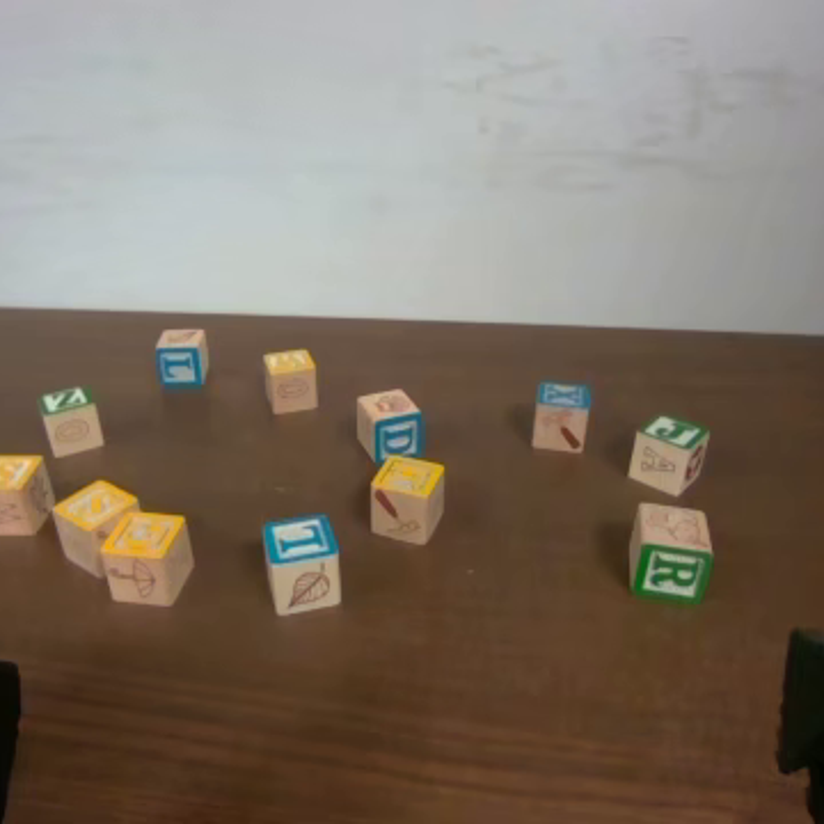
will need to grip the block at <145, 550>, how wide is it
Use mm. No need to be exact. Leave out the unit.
43
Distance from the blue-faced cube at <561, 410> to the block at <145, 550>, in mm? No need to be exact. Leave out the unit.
249
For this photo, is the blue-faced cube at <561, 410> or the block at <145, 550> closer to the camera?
block
